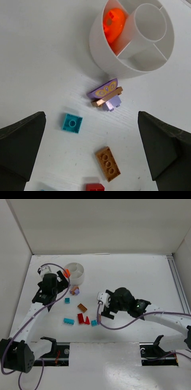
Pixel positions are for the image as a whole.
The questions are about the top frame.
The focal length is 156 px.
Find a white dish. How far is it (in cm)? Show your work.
Pixel: (101, 59)
Edge pixels: (89, 39), (174, 39)
Size in pixels = 174 − 89 = 85 px
Actual size ≈ 16.1 cm
Depth = focal length × actual size / size in pixels = 156 × 16.1 / 85 = 29.5 cm
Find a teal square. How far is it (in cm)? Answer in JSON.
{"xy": [72, 122], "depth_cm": 29.1}
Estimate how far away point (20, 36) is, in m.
0.285
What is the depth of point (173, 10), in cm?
42.9
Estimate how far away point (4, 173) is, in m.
0.086
